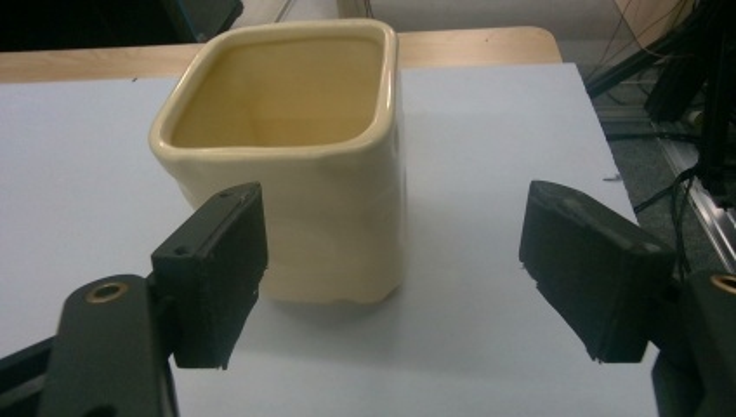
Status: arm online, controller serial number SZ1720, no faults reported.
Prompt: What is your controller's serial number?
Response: My controller's serial number is SZ1720.

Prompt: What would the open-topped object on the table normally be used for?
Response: It would normally be used for holding small things, such as pens or a plant.

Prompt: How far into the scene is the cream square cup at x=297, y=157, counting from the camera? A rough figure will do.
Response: 112 millimeters

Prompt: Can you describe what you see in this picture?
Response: A glossy cream-coloured square container with rounded corners stands on a white surface, with my two dark gripper fingers in the foreground and some cables off to the right.

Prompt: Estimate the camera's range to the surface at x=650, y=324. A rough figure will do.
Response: 72 millimeters

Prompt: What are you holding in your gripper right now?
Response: Nothing, the gripper is open.

